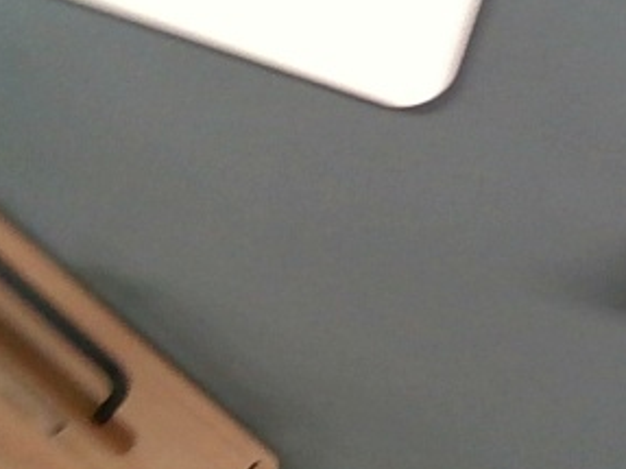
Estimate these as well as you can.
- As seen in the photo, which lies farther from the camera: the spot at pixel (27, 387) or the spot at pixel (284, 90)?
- The spot at pixel (284, 90), by depth.
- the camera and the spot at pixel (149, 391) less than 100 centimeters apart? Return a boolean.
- True
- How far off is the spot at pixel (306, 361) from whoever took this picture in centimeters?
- Depth: 62.2 centimeters.
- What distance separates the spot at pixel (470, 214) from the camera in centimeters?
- 58.3 centimeters from the camera.
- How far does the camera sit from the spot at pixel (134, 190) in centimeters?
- Depth: 63.5 centimeters.
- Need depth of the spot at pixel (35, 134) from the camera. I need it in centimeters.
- About 64.5 centimeters from the camera.
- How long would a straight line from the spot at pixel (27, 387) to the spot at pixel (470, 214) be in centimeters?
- Close to 29.7 centimeters.
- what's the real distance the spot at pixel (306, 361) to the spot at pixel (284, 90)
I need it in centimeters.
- Looks like 19.5 centimeters.
